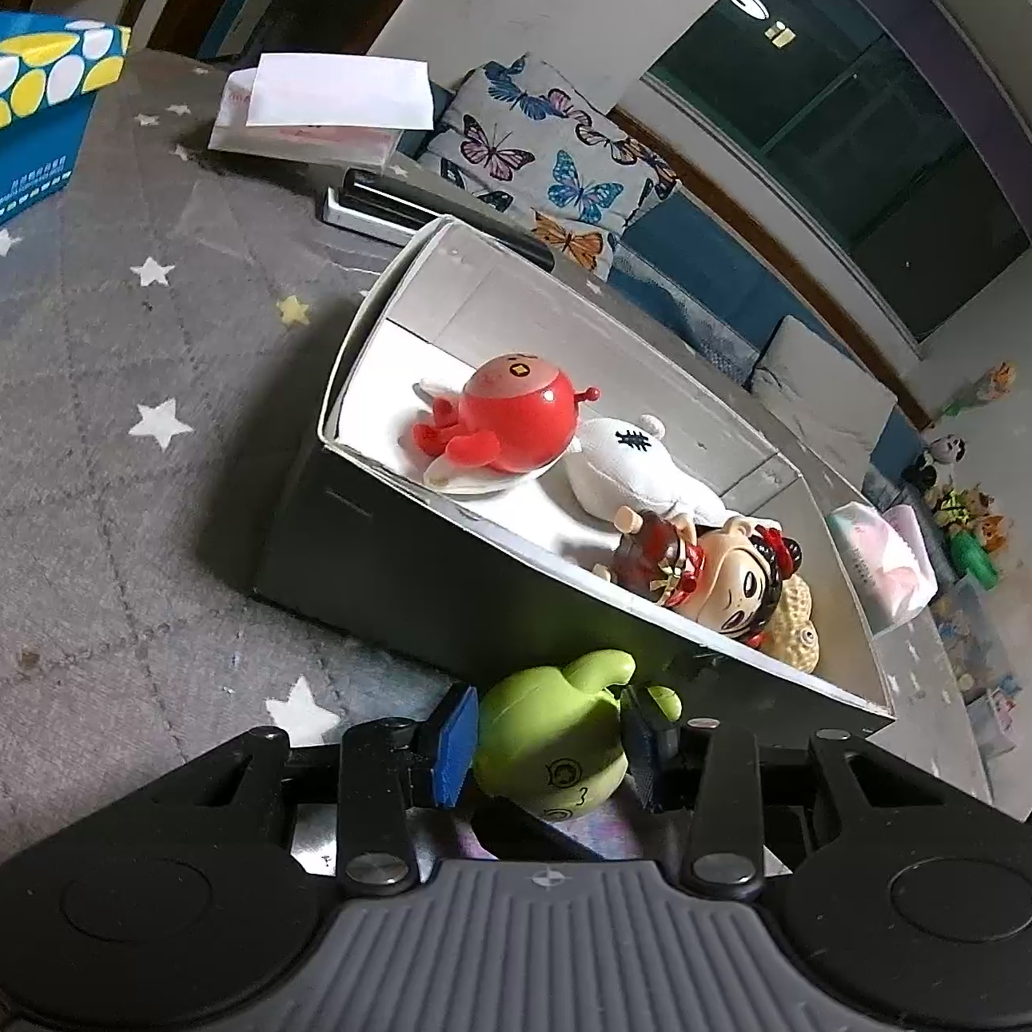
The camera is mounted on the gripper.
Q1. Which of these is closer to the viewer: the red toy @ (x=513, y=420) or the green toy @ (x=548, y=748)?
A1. The green toy is closer.

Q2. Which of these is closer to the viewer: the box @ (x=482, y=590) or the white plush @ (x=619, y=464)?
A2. The box is closer.

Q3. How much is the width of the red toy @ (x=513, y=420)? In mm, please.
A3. I'd say 47 mm.

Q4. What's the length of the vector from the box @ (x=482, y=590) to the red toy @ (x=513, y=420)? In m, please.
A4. Around 0.087 m, point to point.

